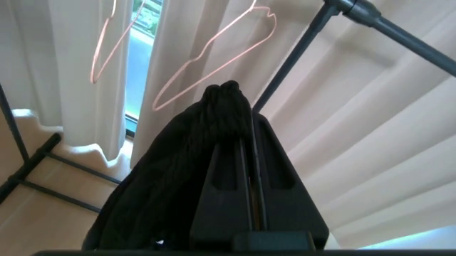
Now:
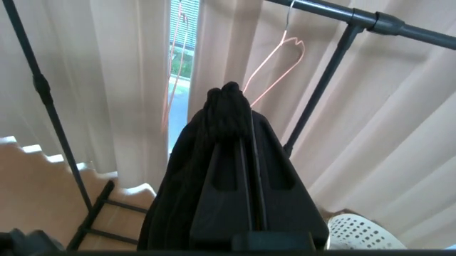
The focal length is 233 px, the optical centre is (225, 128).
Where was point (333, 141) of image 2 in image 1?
[292, 132]
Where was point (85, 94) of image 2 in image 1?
[28, 29]
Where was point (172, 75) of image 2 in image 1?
[134, 28]
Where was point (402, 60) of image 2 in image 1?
[373, 62]
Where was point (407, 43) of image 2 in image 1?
[381, 44]
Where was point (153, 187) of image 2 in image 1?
[103, 149]
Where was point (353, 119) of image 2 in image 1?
[315, 113]
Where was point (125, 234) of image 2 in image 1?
[64, 191]
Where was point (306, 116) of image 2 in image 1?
[265, 98]
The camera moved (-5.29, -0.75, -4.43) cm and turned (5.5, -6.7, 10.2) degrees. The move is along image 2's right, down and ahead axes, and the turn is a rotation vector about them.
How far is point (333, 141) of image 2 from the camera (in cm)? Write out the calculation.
Same point in image 1: (292, 132)
Lens distortion: small
Without the rotation = (292, 132) rotated by (-5.5, 6.7, -10.2) degrees = (325, 140)
Shift in x = 325 - 333 = -8 px, too small to triangulate
Estimated depth ≈ 83.9 cm
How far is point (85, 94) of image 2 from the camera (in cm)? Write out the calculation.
Same point in image 1: (28, 29)
Lens distortion: small
Without the rotation = (28, 29) rotated by (-5.5, 6.7, -10.2) degrees = (64, 91)
Shift in x = 64 - 85 = -21 px
Pixels from centre = 64 - 225 = -161 px
Depth = (focal length · move right - pixels from centre · move ahead) / shift = (233 · (-5.29) - (-161) · (-4.43)) / (-21) = (-1232.57 - 713.23) / (-21) = -1945.8 / (-21) = 92.7 cm
